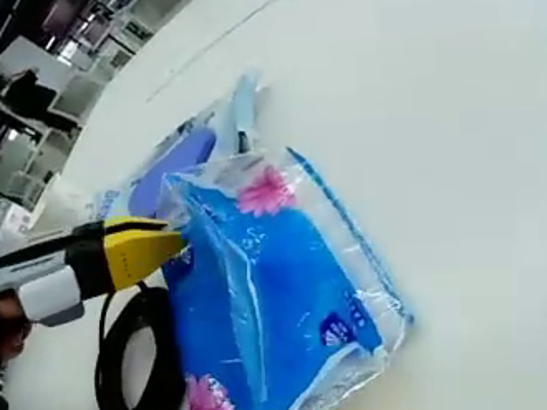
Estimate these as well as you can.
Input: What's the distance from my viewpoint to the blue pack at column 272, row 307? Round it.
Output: 13 cm.
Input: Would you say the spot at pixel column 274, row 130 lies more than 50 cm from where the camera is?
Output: No.
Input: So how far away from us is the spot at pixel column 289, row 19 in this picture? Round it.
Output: 34 cm.
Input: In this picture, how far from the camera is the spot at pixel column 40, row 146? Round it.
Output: 355 cm.
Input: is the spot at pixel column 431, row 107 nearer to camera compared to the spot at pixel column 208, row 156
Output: Yes.
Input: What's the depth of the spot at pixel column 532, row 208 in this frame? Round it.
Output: 11 cm.
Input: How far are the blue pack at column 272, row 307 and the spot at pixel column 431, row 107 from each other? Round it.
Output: 13 cm.
